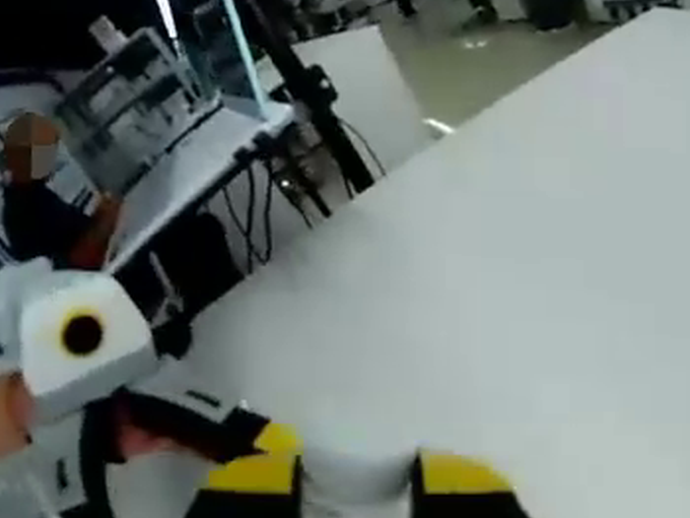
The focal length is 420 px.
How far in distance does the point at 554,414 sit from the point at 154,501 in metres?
0.341

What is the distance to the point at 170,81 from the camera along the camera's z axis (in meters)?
4.131

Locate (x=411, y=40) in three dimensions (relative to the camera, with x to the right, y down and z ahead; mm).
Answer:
(757, -2566, 4317)

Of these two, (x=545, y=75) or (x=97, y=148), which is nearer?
(x=545, y=75)

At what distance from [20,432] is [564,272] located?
415 mm

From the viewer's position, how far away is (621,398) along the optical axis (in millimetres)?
189

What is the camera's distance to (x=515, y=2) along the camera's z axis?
10.144 feet

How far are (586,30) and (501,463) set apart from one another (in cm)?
349.3

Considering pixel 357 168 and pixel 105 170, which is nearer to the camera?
pixel 357 168

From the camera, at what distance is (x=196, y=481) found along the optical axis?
302mm

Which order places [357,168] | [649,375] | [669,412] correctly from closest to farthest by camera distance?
1. [669,412]
2. [649,375]
3. [357,168]

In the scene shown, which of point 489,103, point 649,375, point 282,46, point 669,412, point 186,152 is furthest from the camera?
point 489,103

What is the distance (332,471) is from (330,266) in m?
0.340

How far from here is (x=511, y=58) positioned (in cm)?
268.5

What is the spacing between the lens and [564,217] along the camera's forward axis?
1.029ft

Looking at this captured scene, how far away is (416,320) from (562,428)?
14.7 cm

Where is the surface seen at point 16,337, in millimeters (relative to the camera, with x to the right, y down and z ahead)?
(-174, 40, 165)

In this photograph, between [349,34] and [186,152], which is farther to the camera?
[349,34]

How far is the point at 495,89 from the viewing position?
2377 mm

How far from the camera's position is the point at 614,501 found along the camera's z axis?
152 millimetres

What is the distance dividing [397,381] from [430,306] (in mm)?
69

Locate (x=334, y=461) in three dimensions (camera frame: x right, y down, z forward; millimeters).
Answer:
(-3, 52, 97)

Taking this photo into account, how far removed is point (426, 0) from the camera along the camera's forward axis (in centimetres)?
457.4
